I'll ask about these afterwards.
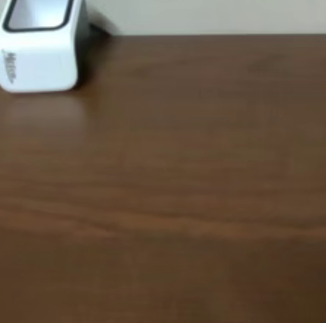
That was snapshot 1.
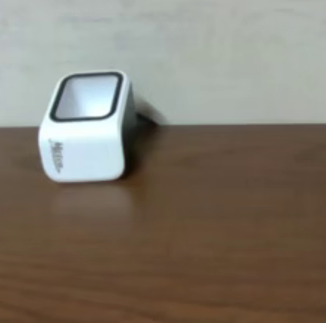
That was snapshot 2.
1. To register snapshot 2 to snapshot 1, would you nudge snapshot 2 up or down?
up
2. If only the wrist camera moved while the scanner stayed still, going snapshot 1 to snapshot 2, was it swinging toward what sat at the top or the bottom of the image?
the top
